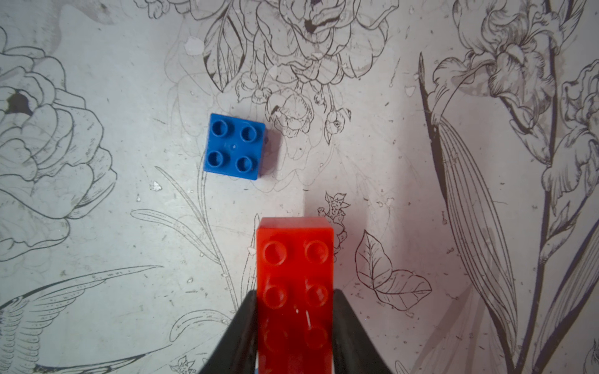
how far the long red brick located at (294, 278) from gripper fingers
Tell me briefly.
The fingertips are 21 mm from the long red brick located at (294, 278).
